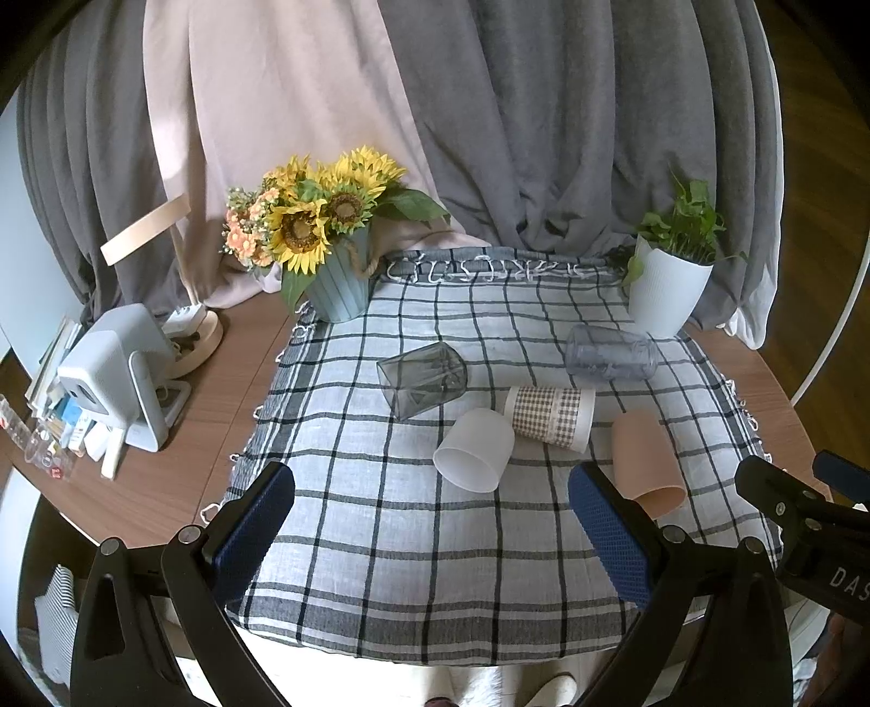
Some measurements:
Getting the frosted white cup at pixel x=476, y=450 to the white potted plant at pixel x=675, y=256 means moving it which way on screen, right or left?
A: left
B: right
B
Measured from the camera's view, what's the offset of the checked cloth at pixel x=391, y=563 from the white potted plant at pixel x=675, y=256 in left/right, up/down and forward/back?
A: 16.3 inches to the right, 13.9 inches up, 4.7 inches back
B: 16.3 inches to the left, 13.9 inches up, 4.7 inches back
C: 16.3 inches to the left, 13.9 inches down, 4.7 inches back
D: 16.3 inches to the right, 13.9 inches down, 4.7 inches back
C
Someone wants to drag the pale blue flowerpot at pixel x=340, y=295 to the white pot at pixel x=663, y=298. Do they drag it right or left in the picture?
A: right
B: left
A
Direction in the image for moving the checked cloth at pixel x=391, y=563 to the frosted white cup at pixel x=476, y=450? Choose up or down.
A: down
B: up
B
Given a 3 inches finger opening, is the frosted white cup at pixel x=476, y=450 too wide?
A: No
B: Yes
A
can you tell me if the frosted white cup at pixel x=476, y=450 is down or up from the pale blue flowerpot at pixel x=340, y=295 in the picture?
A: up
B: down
B
